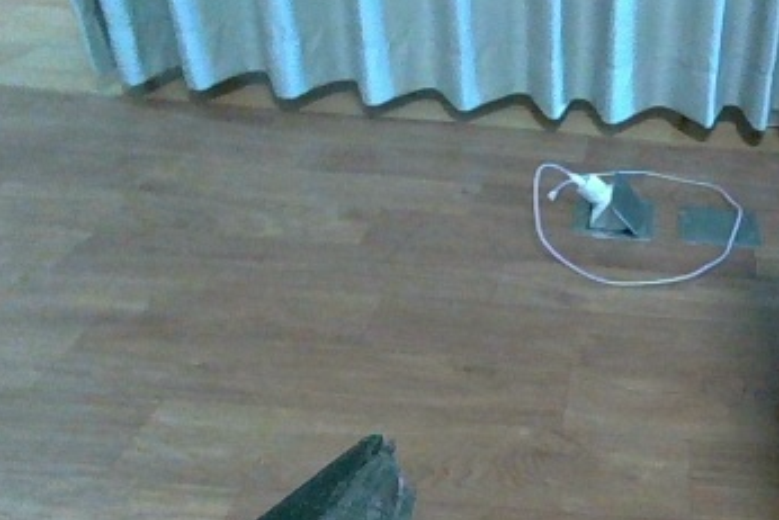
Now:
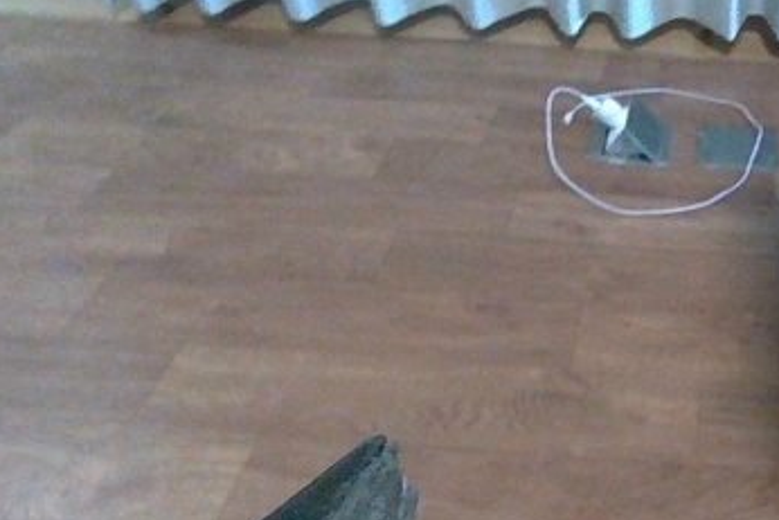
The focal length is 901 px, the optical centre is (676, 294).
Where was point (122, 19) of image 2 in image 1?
[107, 93]
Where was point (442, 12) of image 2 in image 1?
[428, 95]
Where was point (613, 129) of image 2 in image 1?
[598, 205]
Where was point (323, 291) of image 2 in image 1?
[307, 351]
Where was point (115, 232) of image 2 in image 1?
[94, 291]
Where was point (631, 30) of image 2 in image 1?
[612, 116]
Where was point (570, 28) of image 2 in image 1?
[553, 112]
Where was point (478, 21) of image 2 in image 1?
[463, 104]
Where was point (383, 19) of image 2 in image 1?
[370, 99]
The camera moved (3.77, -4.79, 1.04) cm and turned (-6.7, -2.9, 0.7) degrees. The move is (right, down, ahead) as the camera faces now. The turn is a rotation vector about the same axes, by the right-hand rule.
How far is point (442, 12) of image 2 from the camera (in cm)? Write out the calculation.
Match in image 1: (428, 95)
Lens distortion: small
Without the rotation = (428, 95) rotated by (6.7, 2.9, -0.7) degrees = (466, -13)
Shift in y = -13 - 12 = -25 px
Pixels from centre = -13 - 294 = -307 px
Depth = (focal length * move down - pixels from centre * move ahead) / shift = (901 * (-4.79) - (-307) * 1.04) / (-25) = (-4315.79 - (-319.28)) / (-25) = -3996.51 / (-25) = 159.9 cm
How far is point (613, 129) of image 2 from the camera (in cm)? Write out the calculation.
Match in image 1: (598, 205)
Lens distortion: small
Without the rotation = (598, 205) rotated by (6.7, 2.9, -0.7) degrees = (641, 98)
Shift in y = 98 - 129 = -31 px
Pixels from centre = 98 - 294 = -196 px
Depth = (focal length * move down - pixels from centre * move ahead) / shift = (901 * (-4.79) - (-196) * 1.04) / (-31) = (-4315.79 - (-203.84)) / (-31) = -4111.95 / (-31) = 132.6 cm
